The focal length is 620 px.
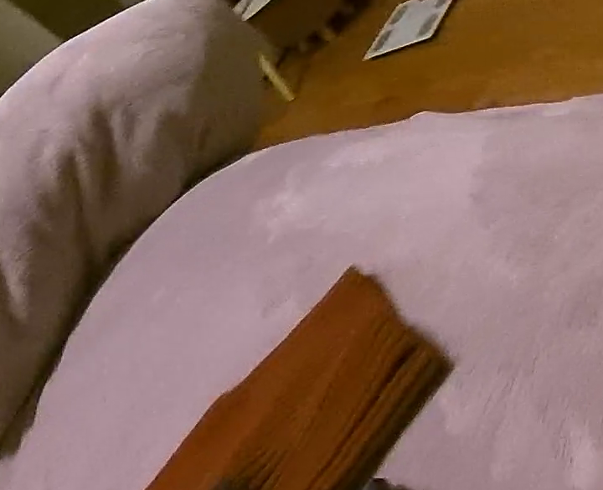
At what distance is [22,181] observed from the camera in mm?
442

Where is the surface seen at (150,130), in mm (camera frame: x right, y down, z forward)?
(-113, -89, 462)

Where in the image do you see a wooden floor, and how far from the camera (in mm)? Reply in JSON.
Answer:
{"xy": [581, 24], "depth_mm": 1116}

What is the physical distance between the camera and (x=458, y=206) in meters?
0.204

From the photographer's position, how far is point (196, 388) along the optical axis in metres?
0.265

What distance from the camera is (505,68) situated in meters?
1.217

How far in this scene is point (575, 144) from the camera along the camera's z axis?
0.189 metres

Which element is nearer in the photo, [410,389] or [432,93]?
[410,389]

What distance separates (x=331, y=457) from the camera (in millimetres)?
161

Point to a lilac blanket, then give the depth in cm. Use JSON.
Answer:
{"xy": [581, 282], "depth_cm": 14.9}

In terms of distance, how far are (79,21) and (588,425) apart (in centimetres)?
336.9

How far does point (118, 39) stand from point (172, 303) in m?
0.275

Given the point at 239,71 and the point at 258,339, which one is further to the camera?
the point at 239,71

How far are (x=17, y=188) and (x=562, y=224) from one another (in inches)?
15.76

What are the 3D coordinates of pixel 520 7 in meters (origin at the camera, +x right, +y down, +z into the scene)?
(0.495, -0.560, 1.311)

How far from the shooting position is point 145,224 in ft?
1.560

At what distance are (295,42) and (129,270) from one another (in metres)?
1.752

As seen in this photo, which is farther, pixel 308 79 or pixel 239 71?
pixel 308 79

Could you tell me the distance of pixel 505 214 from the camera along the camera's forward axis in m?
0.186
